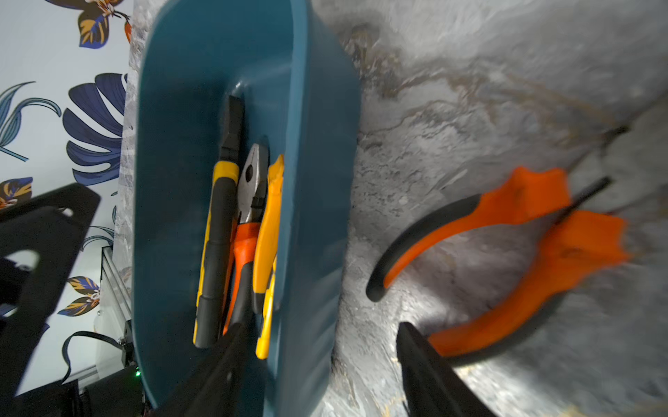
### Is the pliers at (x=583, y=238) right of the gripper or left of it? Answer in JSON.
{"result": "right"}

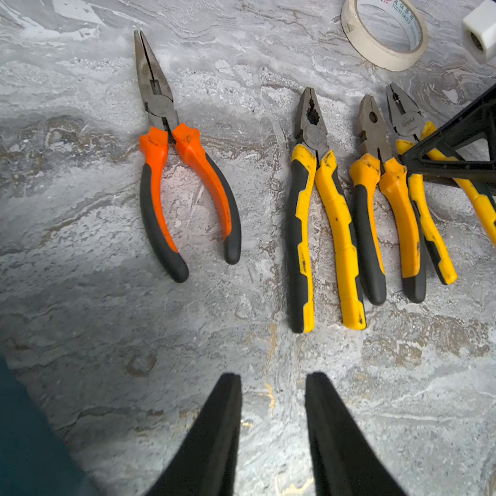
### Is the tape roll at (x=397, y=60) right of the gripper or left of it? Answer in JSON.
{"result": "right"}

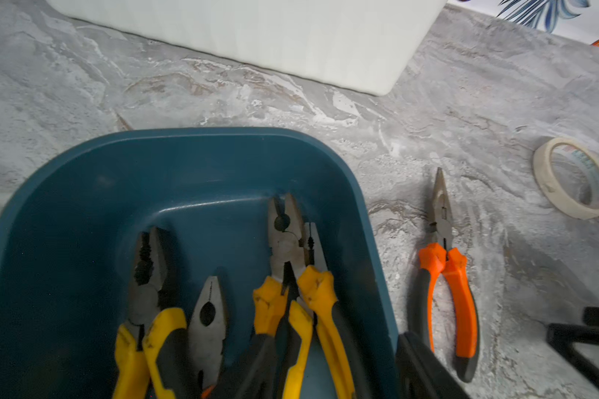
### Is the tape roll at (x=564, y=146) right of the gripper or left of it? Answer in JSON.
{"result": "right"}

